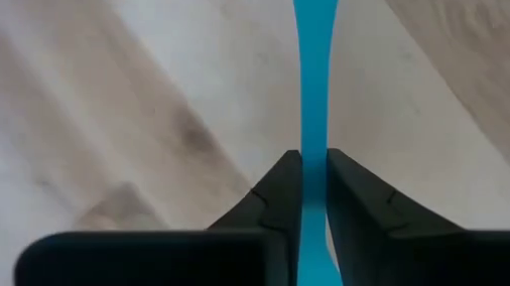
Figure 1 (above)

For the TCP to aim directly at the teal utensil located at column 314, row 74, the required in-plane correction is 0.1 inches left and 1.2 inches up.
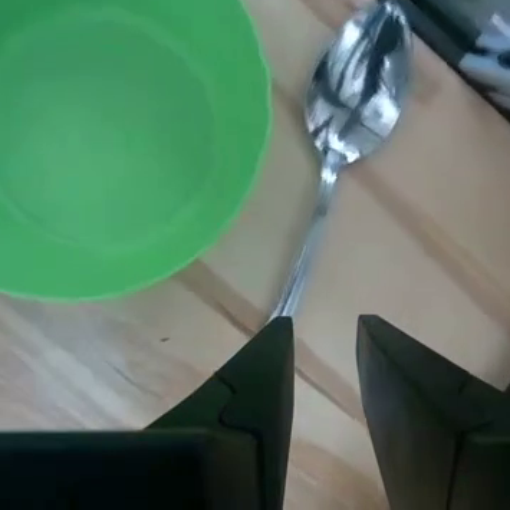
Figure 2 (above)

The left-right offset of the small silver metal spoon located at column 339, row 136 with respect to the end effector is 0.4 inches right.
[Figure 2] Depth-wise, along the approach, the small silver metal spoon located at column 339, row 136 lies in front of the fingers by 3.4 inches.
